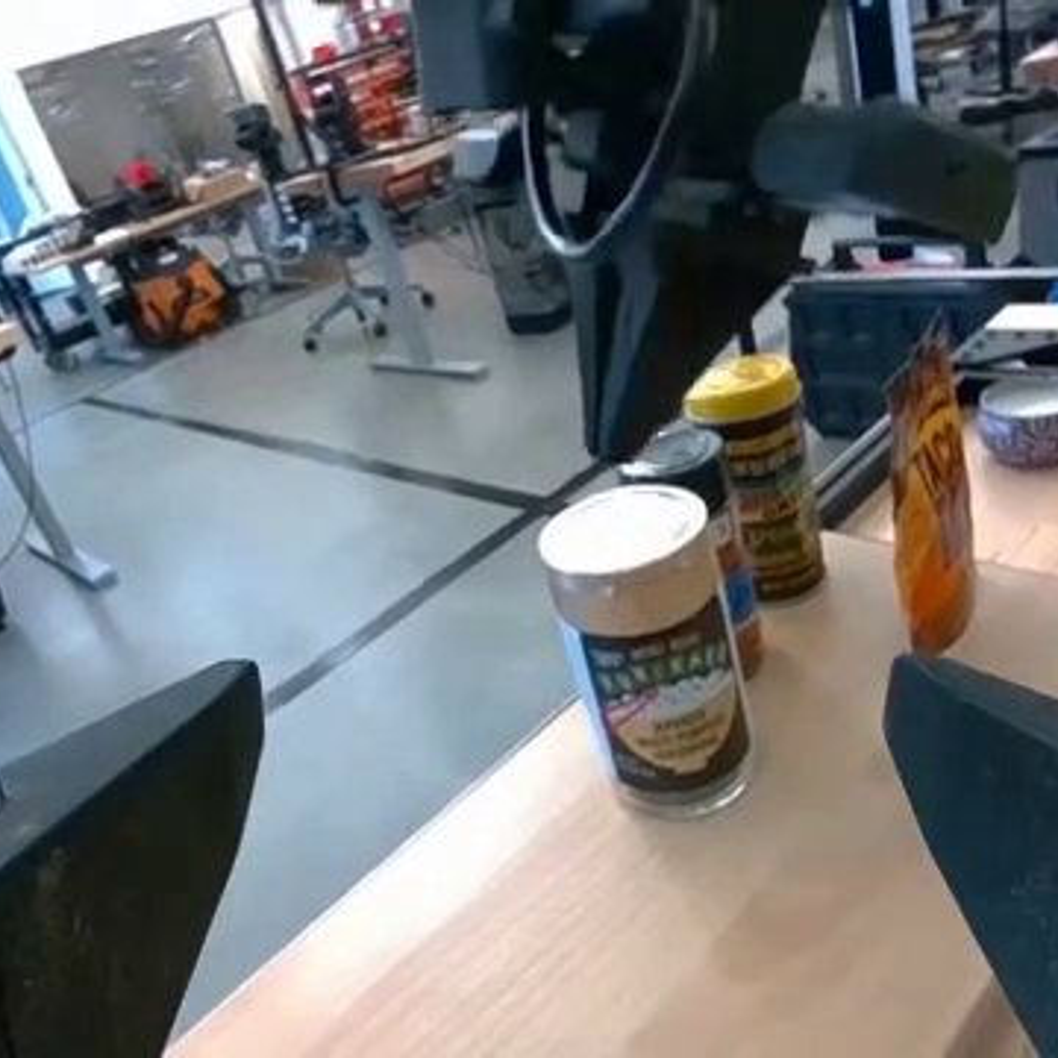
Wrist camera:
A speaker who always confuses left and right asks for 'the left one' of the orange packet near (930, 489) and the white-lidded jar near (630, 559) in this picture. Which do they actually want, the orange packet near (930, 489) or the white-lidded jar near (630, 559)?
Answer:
the orange packet
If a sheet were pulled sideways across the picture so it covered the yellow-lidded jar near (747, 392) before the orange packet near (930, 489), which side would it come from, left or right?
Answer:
left
